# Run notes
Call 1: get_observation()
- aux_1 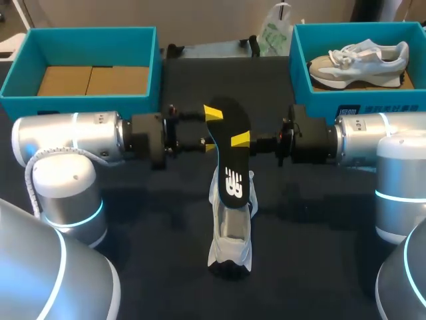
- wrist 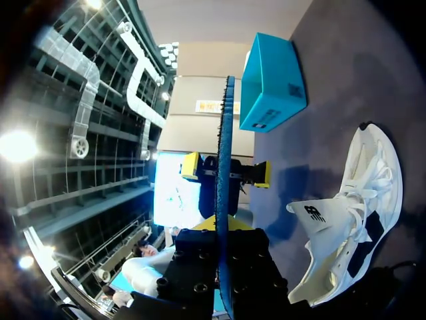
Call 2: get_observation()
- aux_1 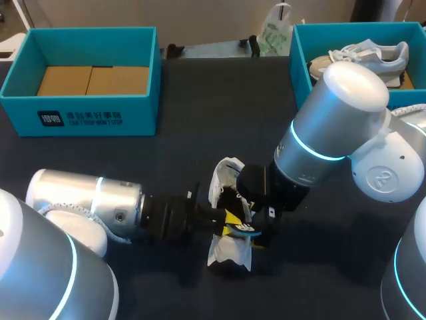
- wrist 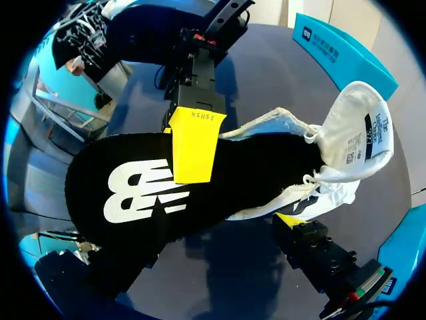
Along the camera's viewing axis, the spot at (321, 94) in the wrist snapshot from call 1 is 0.255 meters out.
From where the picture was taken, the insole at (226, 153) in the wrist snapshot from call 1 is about 0.086 meters away.
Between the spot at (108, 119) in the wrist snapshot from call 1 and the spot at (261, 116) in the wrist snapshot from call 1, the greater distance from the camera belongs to the spot at (108, 119) in the wrist snapshot from call 1.
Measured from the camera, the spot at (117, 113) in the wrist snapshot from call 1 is 4.098 meters away.
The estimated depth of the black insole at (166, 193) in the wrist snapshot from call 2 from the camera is 0.065 meters.
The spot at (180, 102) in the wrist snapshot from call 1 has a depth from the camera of 2.136 meters.
